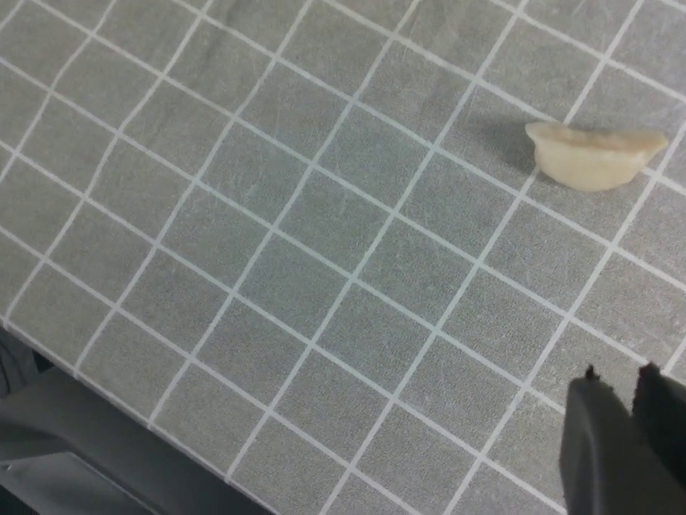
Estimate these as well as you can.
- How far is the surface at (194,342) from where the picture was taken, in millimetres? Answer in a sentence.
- The estimated depth of the surface at (194,342) from the camera is 335 mm.
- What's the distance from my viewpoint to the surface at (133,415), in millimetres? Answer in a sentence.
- Relative to the camera, the surface at (133,415) sits at a depth of 337 mm.
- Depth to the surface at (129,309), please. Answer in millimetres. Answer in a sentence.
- The scene depth at the surface at (129,309) is 342 mm.
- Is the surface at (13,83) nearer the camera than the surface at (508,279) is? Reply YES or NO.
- NO
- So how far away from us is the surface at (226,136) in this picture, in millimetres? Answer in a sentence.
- The depth of the surface at (226,136) is 344 mm.
